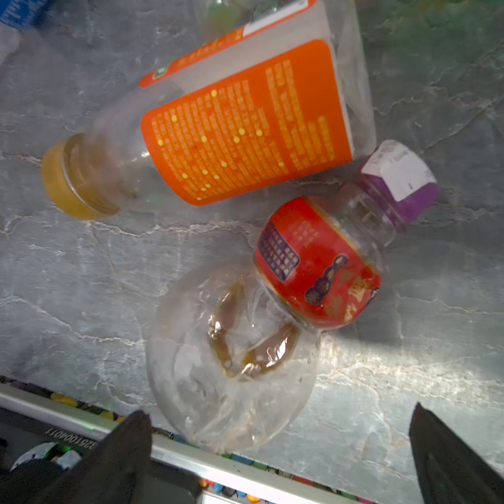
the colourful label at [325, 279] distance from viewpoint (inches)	4.3
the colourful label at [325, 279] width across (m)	0.033
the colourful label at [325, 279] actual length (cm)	5.1
